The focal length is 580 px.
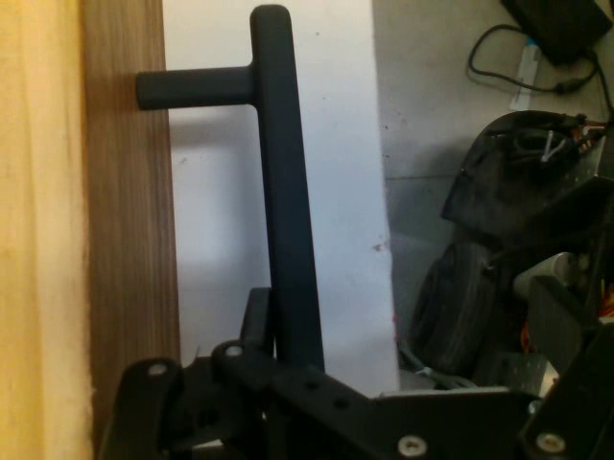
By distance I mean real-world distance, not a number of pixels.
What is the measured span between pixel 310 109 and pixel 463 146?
0.60m

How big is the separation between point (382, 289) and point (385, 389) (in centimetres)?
4.2

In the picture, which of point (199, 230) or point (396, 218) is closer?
point (199, 230)

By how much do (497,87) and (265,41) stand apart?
713mm

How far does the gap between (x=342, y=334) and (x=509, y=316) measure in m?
0.46

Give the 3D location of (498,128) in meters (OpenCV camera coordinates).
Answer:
(0.224, -0.118, 0.686)

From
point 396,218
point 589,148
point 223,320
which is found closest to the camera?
point 223,320

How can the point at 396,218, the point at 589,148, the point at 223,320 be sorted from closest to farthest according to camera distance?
1. the point at 223,320
2. the point at 589,148
3. the point at 396,218

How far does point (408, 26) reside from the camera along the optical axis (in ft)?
2.79

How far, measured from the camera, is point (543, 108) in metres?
0.84

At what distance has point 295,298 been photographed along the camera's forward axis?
0.597 feet

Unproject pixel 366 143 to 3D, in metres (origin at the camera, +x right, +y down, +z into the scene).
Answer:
(0.027, -0.040, 0.266)

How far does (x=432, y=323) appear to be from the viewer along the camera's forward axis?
658 mm

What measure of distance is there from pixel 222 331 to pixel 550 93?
0.75 meters

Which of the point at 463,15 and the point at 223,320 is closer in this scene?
the point at 223,320

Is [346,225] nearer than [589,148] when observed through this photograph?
Yes

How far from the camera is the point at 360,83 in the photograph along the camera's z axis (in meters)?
0.27

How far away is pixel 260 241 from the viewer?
0.844 feet

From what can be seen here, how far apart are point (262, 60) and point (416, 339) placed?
53.5cm

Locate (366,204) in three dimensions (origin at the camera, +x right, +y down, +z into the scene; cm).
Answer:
(2.6, -1.1, 26.0)

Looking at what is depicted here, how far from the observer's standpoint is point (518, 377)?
0.59m

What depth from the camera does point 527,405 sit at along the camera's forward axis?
0.368 ft

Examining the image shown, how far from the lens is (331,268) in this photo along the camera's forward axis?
0.835 feet
